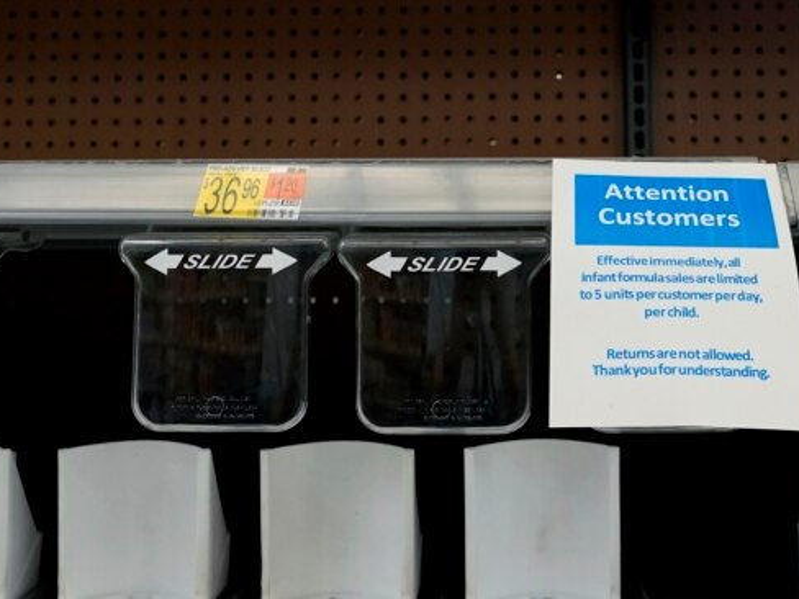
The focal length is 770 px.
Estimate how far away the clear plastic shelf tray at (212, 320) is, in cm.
83.4
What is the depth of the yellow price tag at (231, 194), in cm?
65.1
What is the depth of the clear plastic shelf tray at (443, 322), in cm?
83.0
